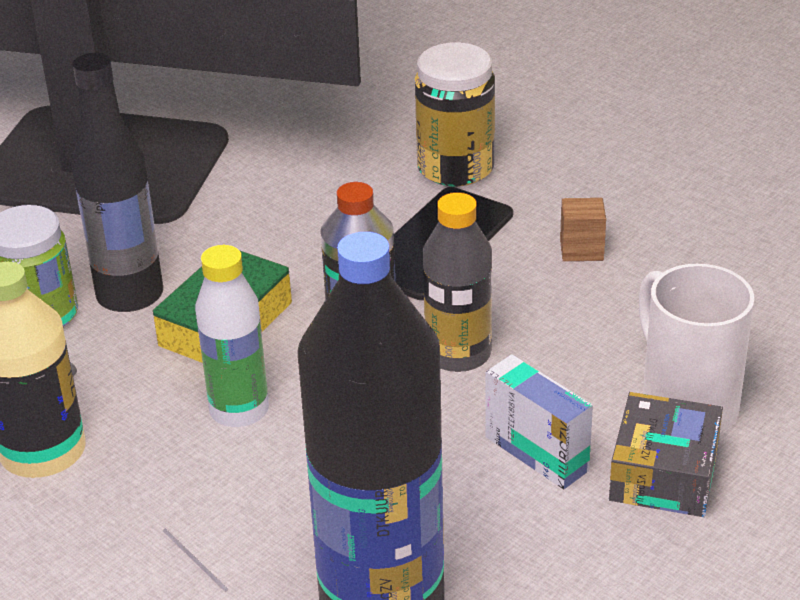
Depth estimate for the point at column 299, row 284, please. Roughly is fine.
Depth: 1.4 m.
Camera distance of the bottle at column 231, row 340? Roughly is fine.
Depth: 1.2 m.
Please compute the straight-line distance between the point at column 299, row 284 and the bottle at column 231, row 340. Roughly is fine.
Around 0.2 m, point to point.
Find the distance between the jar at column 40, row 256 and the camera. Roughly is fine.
It's 1.3 m away.
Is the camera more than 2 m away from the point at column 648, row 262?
no
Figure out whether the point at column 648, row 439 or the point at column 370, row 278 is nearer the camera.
It's the point at column 370, row 278.
